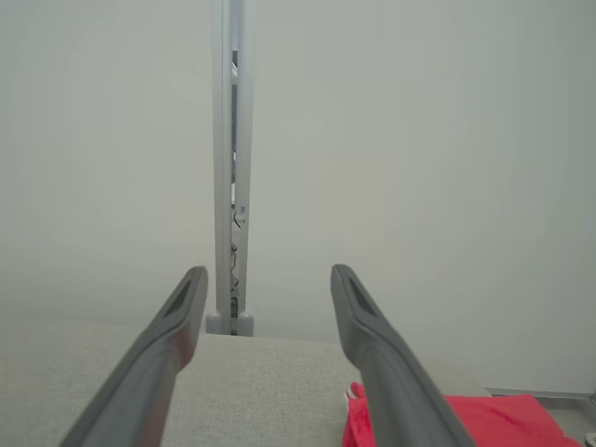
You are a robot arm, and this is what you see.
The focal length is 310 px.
**Determine whether the surface at [516, 423] or the surface at [285, 66] is closer to the camera.**
the surface at [516, 423]

**How far from the surface at [516, 423] is the surface at [215, 339]? [millimetres]**
353 mm

**Need depth of the surface at [424, 121] from the camera. [millimetres]**
643 mm

**Which sits further from the lens, the surface at [264, 56] or the surface at [215, 339]?**
the surface at [264, 56]

**Give me the depth of the surface at [327, 58]. [millimetres]**
613 mm

